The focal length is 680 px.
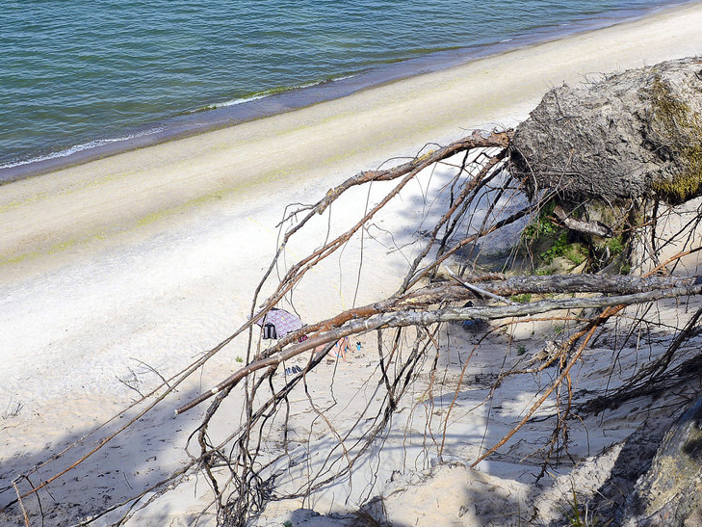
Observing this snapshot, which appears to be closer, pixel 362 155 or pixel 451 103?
pixel 362 155

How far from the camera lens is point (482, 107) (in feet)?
49.1

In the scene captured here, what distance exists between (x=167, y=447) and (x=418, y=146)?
8.32 m

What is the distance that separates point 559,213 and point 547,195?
215 millimetres

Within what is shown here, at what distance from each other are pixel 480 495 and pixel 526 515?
294mm

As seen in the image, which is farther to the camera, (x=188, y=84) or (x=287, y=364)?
(x=188, y=84)

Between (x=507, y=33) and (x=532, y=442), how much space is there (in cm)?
1871

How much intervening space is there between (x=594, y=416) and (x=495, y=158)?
1.70 meters

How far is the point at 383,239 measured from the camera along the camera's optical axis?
10111mm

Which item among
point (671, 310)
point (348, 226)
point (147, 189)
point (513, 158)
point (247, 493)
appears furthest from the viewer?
point (147, 189)

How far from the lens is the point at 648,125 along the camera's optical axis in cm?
415

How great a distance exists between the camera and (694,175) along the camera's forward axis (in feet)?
13.4

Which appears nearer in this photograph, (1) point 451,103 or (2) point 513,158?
(2) point 513,158

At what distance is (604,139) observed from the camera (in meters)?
4.24

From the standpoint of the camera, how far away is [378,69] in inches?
720

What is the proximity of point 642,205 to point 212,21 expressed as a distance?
18.9m

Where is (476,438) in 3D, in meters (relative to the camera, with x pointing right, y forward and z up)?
(0.80, 4.55, -1.13)

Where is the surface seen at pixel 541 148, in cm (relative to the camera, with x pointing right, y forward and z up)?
(120, 442, 73)

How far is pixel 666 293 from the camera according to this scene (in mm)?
2888

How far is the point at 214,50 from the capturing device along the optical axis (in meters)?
18.9

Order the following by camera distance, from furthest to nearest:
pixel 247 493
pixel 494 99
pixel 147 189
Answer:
pixel 494 99, pixel 147 189, pixel 247 493

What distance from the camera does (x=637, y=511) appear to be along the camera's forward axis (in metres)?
2.39

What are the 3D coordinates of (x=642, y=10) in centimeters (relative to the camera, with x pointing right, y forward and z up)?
(937, 2261, 820)
